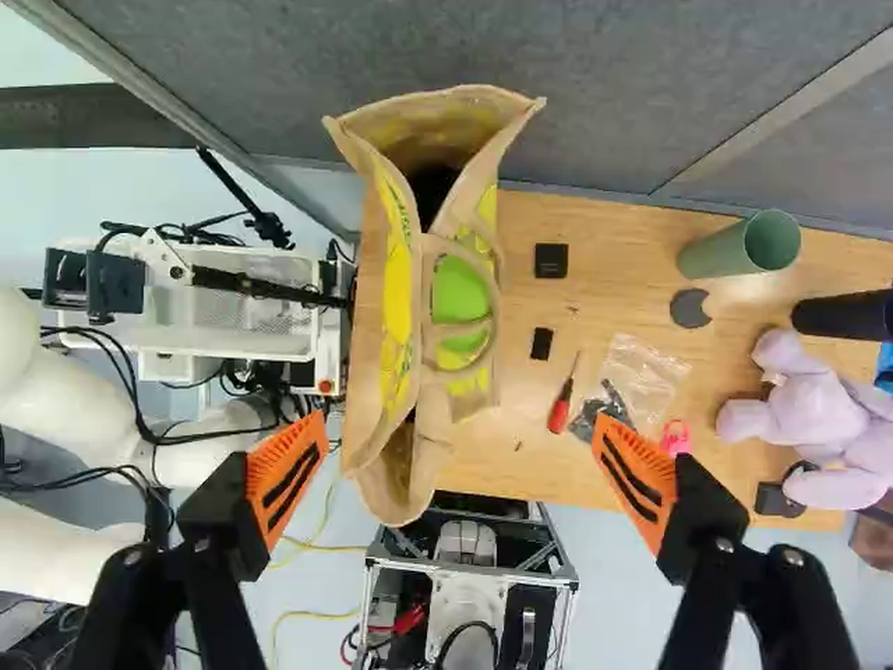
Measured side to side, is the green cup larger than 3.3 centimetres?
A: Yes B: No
A
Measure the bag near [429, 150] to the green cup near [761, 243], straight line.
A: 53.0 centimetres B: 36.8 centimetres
A
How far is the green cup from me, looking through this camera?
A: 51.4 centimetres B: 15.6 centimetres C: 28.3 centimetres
A
